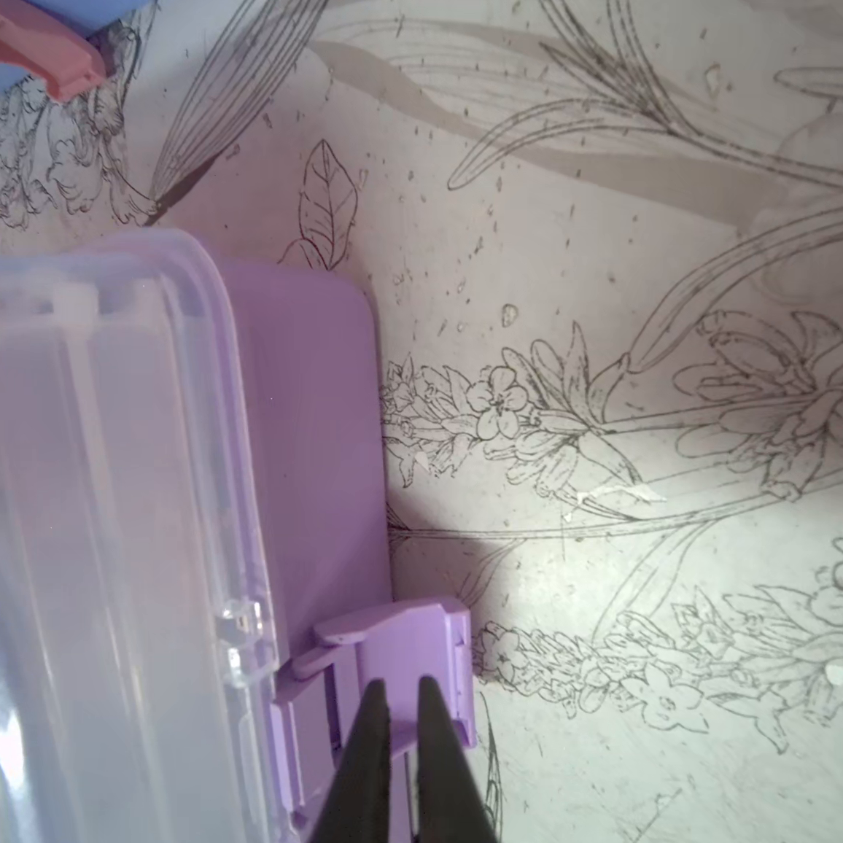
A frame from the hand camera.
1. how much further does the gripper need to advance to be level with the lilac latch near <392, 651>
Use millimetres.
43 mm or so.
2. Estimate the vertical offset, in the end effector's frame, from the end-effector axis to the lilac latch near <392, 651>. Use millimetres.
Shift 35 mm down.
